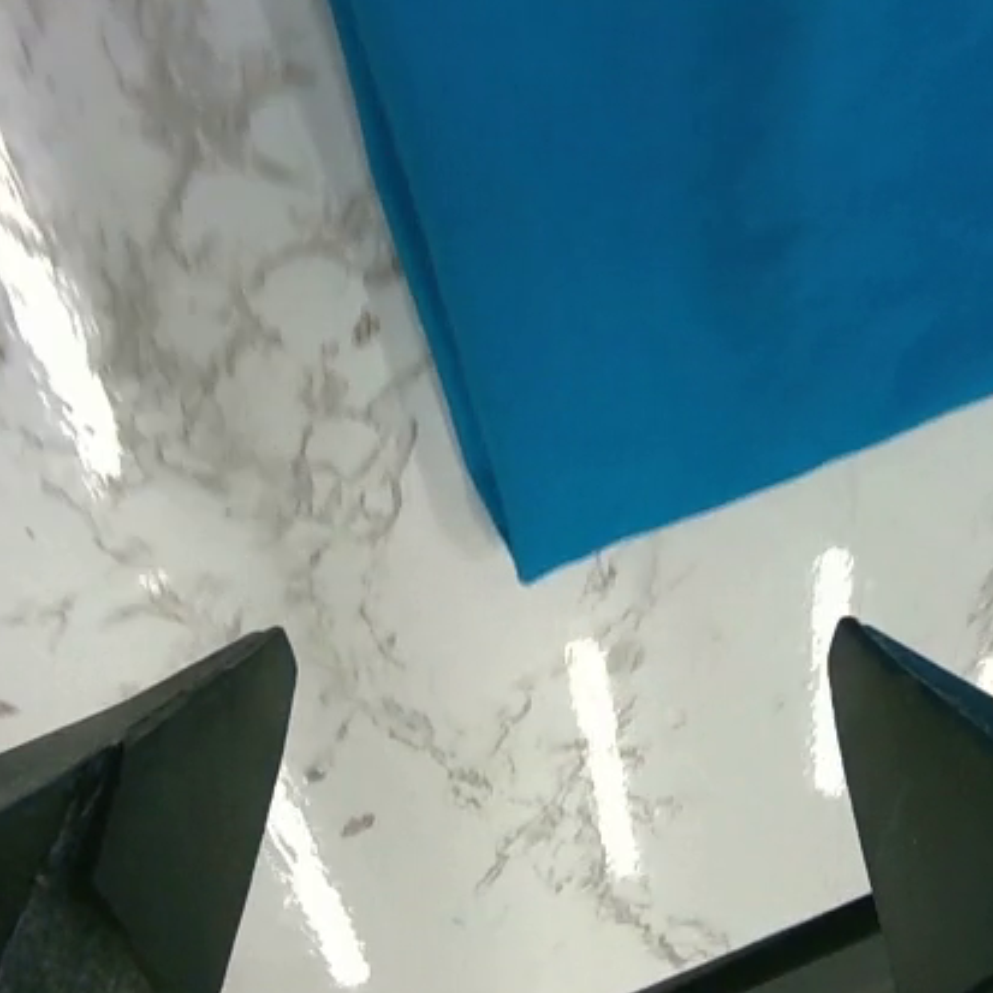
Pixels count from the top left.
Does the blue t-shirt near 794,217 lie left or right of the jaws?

right

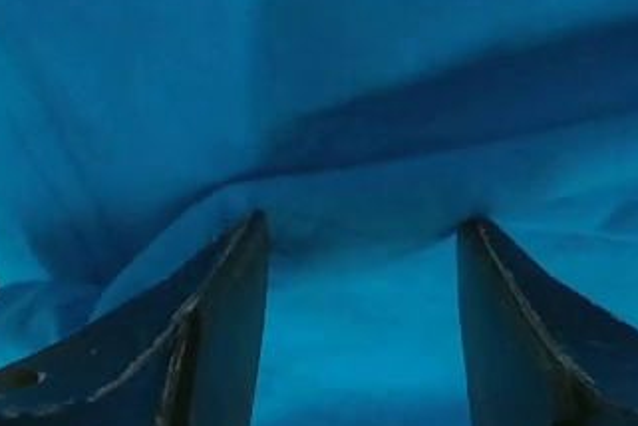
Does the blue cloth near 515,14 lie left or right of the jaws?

right

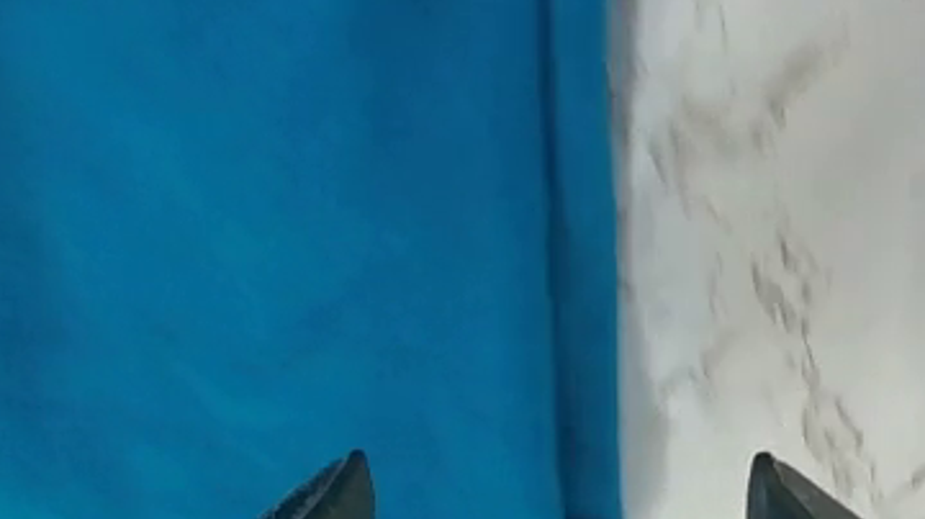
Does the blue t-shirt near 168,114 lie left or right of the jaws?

left

